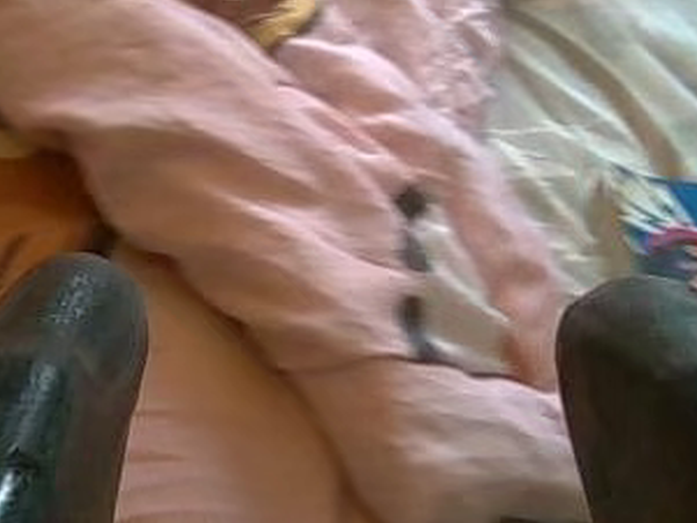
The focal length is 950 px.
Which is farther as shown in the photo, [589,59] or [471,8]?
[589,59]

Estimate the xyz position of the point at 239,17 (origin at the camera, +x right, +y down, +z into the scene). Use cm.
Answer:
(-4.0, -8.9, 34.1)

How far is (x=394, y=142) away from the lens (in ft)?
1.035

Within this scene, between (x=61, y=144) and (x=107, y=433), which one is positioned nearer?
(x=107, y=433)

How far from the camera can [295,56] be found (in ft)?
1.094

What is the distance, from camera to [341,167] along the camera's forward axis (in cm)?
27.5

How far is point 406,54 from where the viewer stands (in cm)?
38.6

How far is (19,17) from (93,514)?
0.239m

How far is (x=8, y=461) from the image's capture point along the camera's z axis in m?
0.062

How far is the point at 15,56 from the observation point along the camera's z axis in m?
0.280

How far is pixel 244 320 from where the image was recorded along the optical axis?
10.12 inches

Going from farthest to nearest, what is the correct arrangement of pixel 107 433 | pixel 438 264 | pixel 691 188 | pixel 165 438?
pixel 691 188
pixel 438 264
pixel 165 438
pixel 107 433

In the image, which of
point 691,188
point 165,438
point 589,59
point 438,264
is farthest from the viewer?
point 589,59

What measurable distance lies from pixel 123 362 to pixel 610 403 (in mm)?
48

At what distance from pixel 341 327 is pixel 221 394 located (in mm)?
39

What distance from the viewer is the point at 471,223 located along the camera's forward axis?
30.6 centimetres

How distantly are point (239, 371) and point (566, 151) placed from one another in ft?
0.760

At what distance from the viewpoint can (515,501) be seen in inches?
10.15

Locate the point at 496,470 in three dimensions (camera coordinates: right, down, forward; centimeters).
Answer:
(3.9, 5.6, 25.1)

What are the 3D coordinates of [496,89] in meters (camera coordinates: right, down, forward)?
(0.069, -0.082, 0.452)

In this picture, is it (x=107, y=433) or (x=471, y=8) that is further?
(x=471, y=8)

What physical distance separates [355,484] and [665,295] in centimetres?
16.2

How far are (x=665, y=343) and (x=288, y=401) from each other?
179 mm
